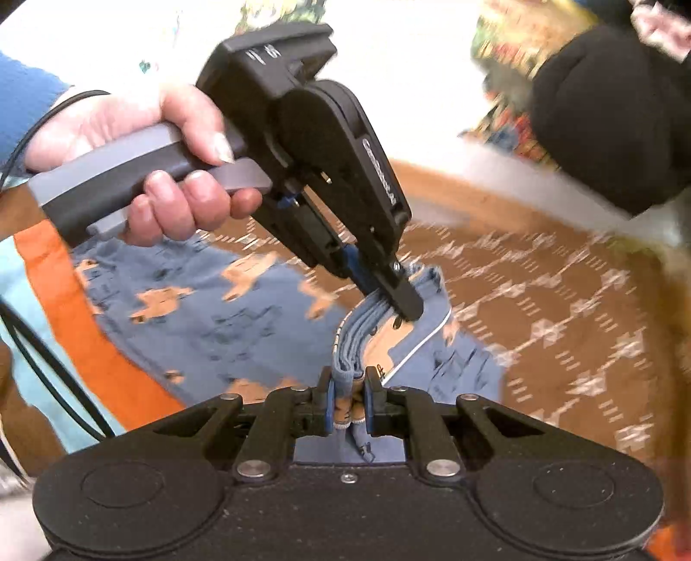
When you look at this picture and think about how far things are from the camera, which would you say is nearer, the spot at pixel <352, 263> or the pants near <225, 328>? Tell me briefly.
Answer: The spot at pixel <352, 263> is in front.
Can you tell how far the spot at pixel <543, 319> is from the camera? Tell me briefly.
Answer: Maybe 30.5 centimeters.
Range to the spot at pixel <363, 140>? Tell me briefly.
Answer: The camera is 12.7 centimeters from the spot at pixel <363, 140>.
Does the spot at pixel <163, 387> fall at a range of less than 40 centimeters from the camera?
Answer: yep
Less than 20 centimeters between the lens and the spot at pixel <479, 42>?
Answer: nope
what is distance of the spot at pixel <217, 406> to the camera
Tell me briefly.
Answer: It's about 8.0 centimeters away.
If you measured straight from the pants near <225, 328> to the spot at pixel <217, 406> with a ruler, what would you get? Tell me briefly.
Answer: They're about 23.3 centimeters apart.
